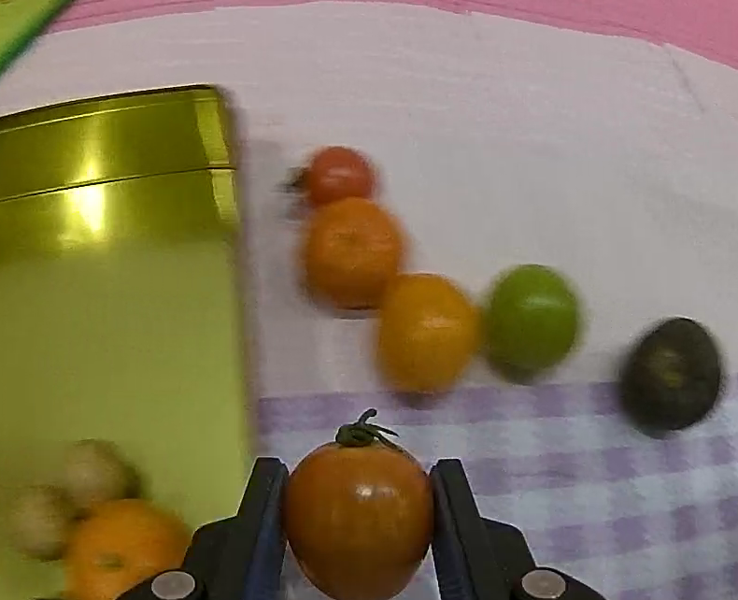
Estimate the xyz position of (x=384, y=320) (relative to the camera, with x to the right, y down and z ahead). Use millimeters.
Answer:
(5, 6, 185)

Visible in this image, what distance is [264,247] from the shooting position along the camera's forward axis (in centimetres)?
22.3

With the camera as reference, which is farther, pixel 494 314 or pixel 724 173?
pixel 724 173

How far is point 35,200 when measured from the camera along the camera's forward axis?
0.736ft

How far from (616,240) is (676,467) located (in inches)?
4.08

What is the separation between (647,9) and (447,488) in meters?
0.420

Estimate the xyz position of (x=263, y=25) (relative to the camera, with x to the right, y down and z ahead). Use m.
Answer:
(-0.060, -0.159, 0.303)

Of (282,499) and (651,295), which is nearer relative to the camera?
(282,499)

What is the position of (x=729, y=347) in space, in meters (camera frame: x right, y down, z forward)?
(0.159, 0.019, 0.218)

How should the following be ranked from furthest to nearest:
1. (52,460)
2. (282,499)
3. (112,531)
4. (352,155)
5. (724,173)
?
(724,173)
(352,155)
(52,460)
(112,531)
(282,499)

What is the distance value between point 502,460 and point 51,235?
0.653ft

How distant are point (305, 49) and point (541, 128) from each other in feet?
0.435

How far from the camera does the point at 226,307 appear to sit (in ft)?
0.676

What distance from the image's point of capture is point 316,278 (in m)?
0.198

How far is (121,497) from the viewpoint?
0.510 ft

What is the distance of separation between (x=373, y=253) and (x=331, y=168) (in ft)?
0.141

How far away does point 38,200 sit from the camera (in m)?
0.225

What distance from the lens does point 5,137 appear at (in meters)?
0.194

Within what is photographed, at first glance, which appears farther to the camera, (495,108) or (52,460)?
(495,108)

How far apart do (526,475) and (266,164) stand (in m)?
0.166

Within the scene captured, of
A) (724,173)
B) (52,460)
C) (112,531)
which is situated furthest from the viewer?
(724,173)

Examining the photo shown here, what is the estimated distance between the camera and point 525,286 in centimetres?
18.6

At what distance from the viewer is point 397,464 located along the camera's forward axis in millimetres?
103
